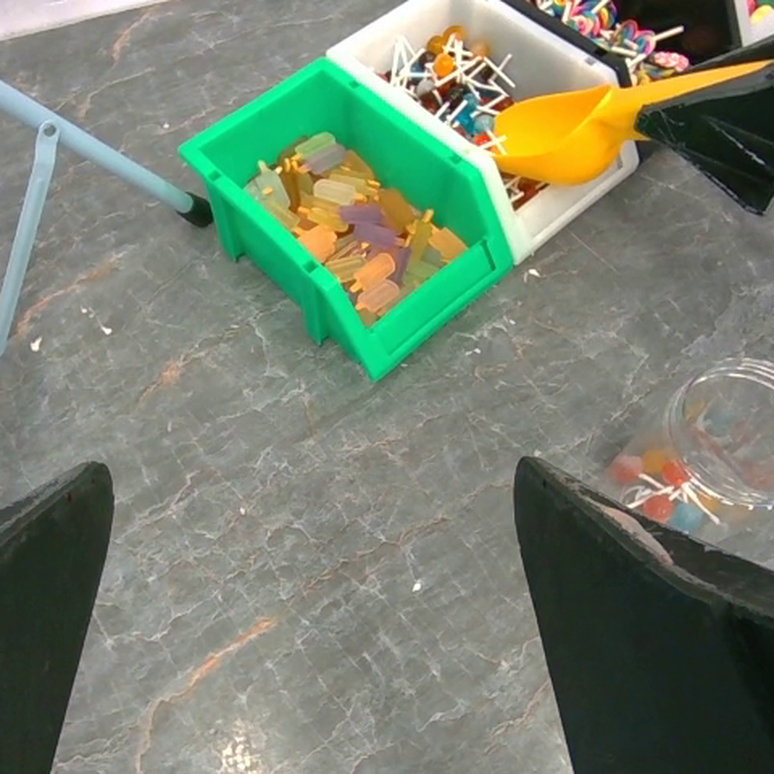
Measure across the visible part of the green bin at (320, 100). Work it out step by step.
True span: about 18.3 cm
Opposite edges: (246, 105), (455, 313)
Span in the image = sqrt((455 - 246)^2 + (313 - 105)^2) = 295 px
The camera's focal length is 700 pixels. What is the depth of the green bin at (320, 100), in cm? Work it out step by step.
Distance from the camera = focal length * true span / span in the image = 700 * 18.3 / 295 = 43.4 cm
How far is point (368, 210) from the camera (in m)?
0.459
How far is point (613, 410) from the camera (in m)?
0.416
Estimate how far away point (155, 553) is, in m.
0.395
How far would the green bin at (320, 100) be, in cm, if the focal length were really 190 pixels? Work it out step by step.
Distance from the camera = focal length * true span / span in the image = 190 * 18.3 / 295 = 11.8 cm
